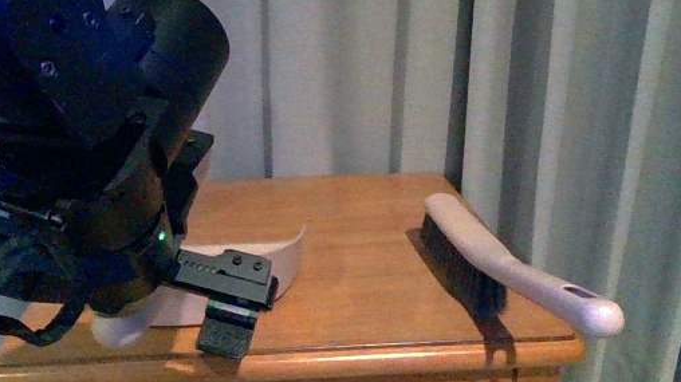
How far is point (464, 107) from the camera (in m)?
0.728
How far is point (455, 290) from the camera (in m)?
0.489
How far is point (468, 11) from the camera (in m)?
0.700
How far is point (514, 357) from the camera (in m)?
0.431
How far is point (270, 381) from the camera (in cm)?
43.5
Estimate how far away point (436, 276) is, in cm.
52.0
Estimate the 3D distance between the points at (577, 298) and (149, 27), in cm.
30.2
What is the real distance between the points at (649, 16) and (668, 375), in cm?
57.3
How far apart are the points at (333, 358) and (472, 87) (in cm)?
43.5
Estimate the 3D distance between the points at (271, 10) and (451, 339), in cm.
50.0
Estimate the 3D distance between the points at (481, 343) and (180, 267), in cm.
27.3
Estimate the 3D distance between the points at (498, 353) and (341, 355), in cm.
12.9
